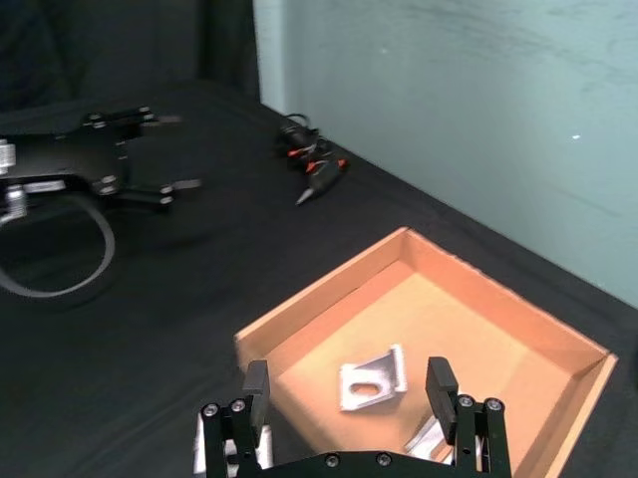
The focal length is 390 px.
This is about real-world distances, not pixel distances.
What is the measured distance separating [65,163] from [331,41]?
2.472ft

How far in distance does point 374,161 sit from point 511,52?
15.06 inches

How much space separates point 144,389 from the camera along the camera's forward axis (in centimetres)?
28.4

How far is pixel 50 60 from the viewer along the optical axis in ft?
2.261

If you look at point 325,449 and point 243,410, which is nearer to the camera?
point 243,410

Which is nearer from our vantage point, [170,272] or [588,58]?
[170,272]

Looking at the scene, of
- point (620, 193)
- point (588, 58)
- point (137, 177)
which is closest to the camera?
point (137, 177)

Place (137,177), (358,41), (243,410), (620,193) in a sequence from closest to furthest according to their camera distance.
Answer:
(243,410), (137,177), (620,193), (358,41)

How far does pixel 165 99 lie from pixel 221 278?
46.0 centimetres

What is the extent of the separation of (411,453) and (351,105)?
2.654 feet

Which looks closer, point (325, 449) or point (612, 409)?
point (325, 449)

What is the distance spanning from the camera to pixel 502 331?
1.150 feet

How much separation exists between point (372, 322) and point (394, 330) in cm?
2.0

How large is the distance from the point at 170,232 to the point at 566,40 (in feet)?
1.981

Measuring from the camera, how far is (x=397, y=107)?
0.828 m

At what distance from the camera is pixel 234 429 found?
0.424 ft

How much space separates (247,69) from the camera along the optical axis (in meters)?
0.955

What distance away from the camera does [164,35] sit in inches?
29.69

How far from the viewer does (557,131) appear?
0.615 metres

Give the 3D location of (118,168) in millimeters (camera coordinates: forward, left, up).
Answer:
(302, 155, 55)

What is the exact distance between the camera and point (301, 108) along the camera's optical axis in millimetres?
1065

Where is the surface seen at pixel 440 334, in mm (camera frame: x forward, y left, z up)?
(343, -107, -83)

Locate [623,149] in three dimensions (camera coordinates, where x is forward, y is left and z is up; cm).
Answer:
(56.3, -44.2, 13.0)
